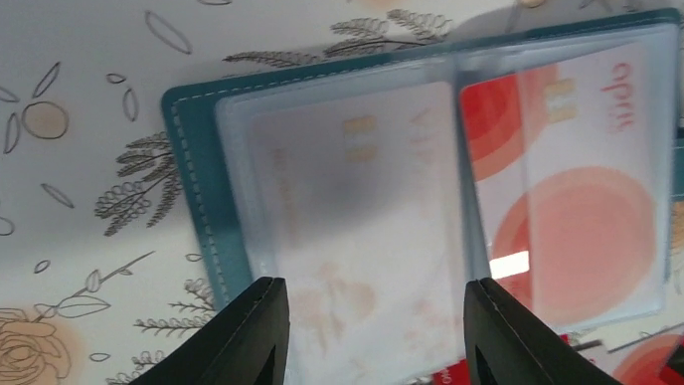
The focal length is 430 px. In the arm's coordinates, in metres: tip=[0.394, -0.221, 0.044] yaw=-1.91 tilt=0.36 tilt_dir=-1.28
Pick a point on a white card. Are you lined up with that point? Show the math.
White card: pixel (355, 155)
Spot straight below the gripper: (346, 239)
Gap right in the picture ~ 0.004 m
Gap up in the picture ~ 0.025 m
Picture right, in the arm's axes = (cos(yaw), sin(yaw)) = (cos(-1.91), sin(-1.91)) = (-0.333, -0.943)
Picture up, in the arm's axes = (-sin(yaw), cos(yaw)) = (0.943, -0.333)
Move = gap right * picture right + gap up * picture up = 0.004 * (-0.333, -0.943) + 0.025 * (0.943, -0.333) = (0.022, -0.012) m
Goal = tip + move = (0.394, -0.221) + (0.022, -0.012) = (0.416, -0.233) m
Distance to move = sqrt(0.022**2 + (-0.012)**2) = 0.025 m
Lined up (within 0.02 m)? 0.025 >= 0.02, so no
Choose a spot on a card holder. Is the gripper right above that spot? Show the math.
Card holder: pixel (293, 210)
Spot straight below the gripper: (346, 239)
Gap right in the picture ~ -0.014 m
Gap up in the picture ~ 0.010 m
Picture right, in the arm's axes = (cos(yaw), sin(yaw)) = (cos(-1.91), sin(-1.91)) = (-0.333, -0.943)
Picture up, in the arm's axes = (-sin(yaw), cos(yaw)) = (0.943, -0.333)
Move = gap right * picture right + gap up * picture up = -0.014 * (-0.333, -0.943) + 0.010 * (0.943, -0.333) = (0.014, 0.010) m
Goal = tip + move = (0.394, -0.221) + (0.014, 0.010) = (0.408, -0.211) m
Distance to move = sqrt(0.014**2 + 0.010**2) = 0.017 m
Lined up (within 0.02 m)? 0.017 < 0.02, so yes
